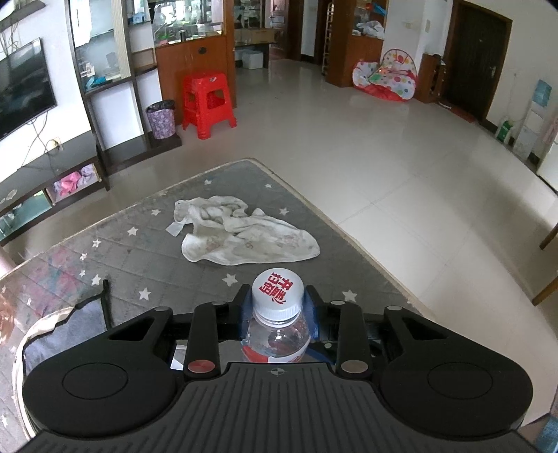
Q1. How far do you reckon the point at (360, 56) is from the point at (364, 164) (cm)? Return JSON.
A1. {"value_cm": 228}

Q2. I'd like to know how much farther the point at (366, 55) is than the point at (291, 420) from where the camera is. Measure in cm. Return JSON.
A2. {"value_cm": 295}

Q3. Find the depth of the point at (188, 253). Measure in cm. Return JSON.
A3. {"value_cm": 44}

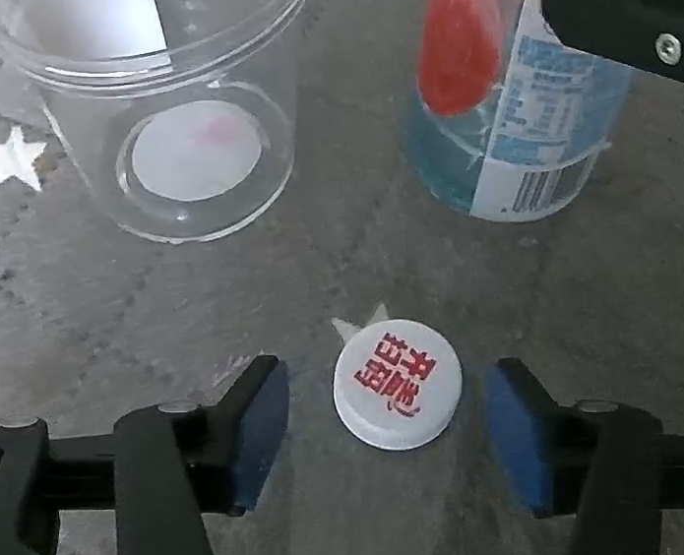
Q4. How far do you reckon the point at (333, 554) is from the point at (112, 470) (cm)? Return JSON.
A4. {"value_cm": 9}

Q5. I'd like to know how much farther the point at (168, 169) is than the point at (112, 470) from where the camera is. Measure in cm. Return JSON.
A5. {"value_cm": 9}

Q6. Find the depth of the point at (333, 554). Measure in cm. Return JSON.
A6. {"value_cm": 17}

